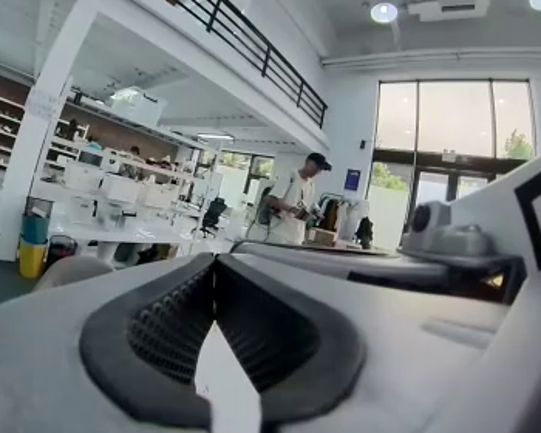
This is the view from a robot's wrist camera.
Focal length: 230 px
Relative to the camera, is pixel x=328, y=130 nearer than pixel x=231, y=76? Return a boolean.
False
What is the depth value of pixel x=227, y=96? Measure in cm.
275 cm.
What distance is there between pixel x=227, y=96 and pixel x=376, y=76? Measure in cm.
413 cm.
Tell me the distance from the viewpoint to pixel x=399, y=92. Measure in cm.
476 cm.
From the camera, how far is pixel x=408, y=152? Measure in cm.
476 cm.
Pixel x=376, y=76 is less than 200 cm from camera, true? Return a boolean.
False
